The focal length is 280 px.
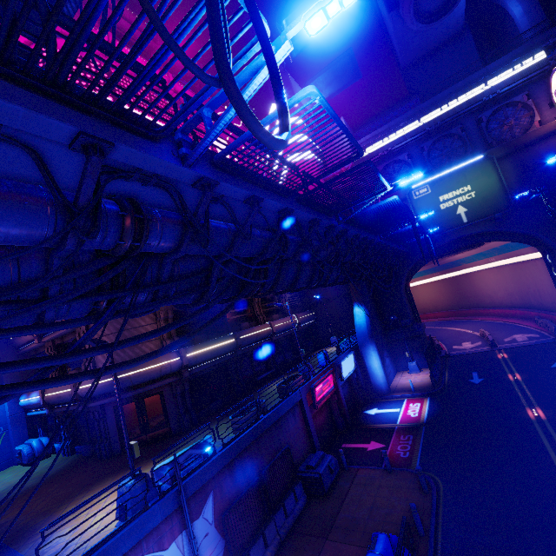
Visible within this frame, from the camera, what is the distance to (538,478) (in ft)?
38.6

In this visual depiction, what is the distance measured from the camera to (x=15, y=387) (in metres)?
3.63

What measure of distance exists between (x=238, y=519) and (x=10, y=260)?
12.6 metres

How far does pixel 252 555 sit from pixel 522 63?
4037 centimetres

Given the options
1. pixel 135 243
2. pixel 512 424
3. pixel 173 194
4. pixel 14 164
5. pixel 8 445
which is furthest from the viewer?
pixel 8 445

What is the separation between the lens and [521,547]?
30.3 ft

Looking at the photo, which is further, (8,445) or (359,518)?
(8,445)

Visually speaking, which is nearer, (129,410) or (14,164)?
(14,164)

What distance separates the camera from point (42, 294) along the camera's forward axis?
4.41 m

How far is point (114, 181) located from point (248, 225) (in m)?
2.91

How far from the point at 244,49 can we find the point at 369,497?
17.0m

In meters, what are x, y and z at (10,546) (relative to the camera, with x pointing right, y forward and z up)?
(-9.14, 9.52, -9.17)

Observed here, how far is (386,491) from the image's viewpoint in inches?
520

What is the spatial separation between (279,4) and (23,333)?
7386 centimetres

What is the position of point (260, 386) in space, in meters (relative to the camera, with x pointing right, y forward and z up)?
(-1.45, 22.61, -8.80)

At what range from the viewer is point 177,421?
657 inches

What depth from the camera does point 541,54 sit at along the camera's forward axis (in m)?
24.3

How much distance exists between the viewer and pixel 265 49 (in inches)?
98.2

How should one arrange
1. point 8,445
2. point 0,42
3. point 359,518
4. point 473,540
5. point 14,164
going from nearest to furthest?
point 0,42 → point 14,164 → point 473,540 → point 359,518 → point 8,445

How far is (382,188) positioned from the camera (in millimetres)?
9180

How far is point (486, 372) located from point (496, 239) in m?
13.2

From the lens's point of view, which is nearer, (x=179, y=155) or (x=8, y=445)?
(x=179, y=155)

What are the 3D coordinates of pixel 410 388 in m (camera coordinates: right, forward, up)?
(11.77, 24.70, -9.84)
